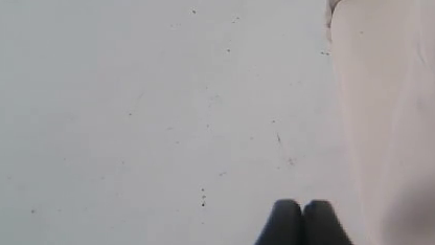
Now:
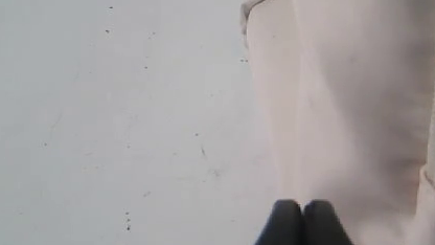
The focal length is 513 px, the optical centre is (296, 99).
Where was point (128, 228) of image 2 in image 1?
[202, 204]
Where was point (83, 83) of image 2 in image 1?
[168, 59]
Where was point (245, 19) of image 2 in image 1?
[330, 12]
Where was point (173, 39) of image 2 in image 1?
[256, 25]
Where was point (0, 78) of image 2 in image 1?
[91, 46]
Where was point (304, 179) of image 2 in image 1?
[396, 180]
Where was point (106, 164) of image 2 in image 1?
[185, 140]
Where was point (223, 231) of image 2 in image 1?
hidden
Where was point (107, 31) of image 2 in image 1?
[193, 12]
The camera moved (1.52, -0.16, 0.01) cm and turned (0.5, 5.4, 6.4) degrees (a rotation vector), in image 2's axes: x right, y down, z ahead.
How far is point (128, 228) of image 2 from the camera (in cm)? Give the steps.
In image 1: (202, 204)
Lens distortion: small
Without the rotation = (202, 204) rotated by (-0.5, -5.4, -6.4) degrees = (164, 224)
Parallax in x = 164 - 128 = 36 px
Pixels from centre = 164 - 296 = -132 px
Depth = (focal length · move right - pixels from centre · move ahead) / parallax = (513 · 1.52 - (-132) · 0.01) / 36 = (779.76 - (-1.32)) / 36 = 781.08 / 36 = 21.7 cm
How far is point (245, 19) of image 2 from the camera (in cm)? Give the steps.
In image 1: (330, 12)
Lens distortion: small
Without the rotation = (330, 12) rotated by (-0.5, -5.4, -6.4) degrees = (272, 16)
Parallax in x = 272 - 245 = 27 px
Pixels from centre = 272 - 296 = -24 px
Depth = (focal length · move right - pixels from centre · move ahead) / parallax = (513 · 1.52 - (-24) · 0.01) / 27 = (779.76 - (-0.24)) / 27 = 780 / 27 = 28.9 cm
